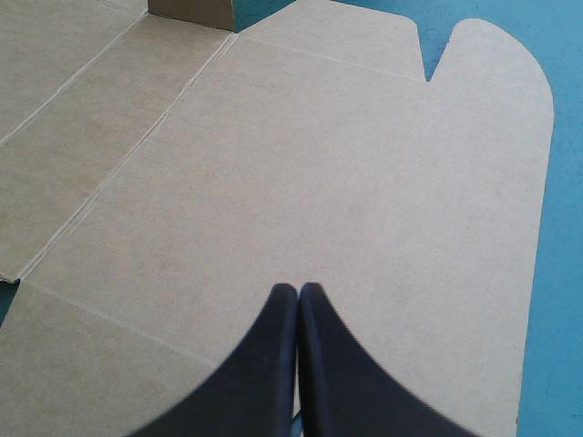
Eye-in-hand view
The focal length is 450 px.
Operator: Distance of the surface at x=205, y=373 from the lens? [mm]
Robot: 237 mm.
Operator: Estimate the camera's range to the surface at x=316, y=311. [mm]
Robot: 101 mm.
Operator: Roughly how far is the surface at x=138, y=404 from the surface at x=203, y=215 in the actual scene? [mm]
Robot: 117 mm.
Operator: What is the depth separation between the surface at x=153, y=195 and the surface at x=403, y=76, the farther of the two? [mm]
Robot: 89 mm.
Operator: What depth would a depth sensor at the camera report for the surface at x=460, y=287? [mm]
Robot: 272 mm.
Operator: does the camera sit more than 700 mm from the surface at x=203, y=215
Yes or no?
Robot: No.
